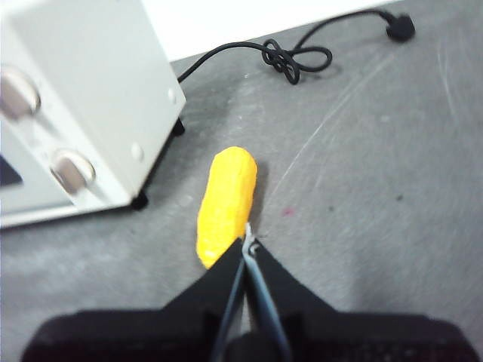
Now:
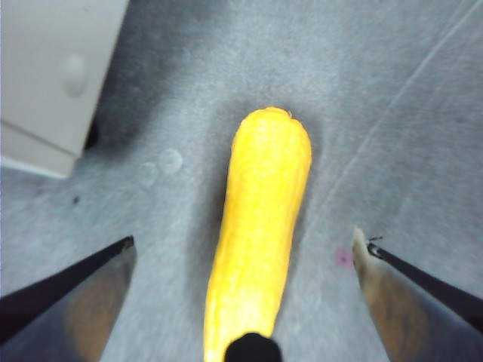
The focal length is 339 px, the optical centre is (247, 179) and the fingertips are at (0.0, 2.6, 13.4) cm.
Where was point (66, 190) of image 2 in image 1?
[127, 228]
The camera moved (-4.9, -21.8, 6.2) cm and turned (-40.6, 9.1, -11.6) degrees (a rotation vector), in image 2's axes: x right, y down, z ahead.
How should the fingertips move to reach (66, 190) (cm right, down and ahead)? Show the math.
In image 1: (127, 228)
Lens distortion: small
Without the rotation = (127, 228) rotated by (40.6, -9.1, 11.6) degrees = (46, -86)
Disparity in y = -86 - 190 = -276 px
Pixels from centre = -86 - 179 = -265 px
Depth = (focal length * move down - pixels from centre * move ahead) / disparity = (339 * (-21.8) - (-265) * 6.2) / (-276) = (-7390.2 - (-1643)) / (-276) = -5747.2 / (-276) = 20.8 cm
Right of the camera = (x - centre x) * depth / focal length = (66 - 247) * 20.8 / 339 = -11.1 cm
Down from the camera = (y - centre y) * depth / focal length = (190 - 179) * 20.8 / 339 = 0.7 cm
Offset = (right, down, depth) - fingertips = (-11.1, 0.7, 20.8) - (0.0, 2.6, 13.4) = (-11.1, -1.9, 7.4) cm
Would closing now pinch that exact spot? no
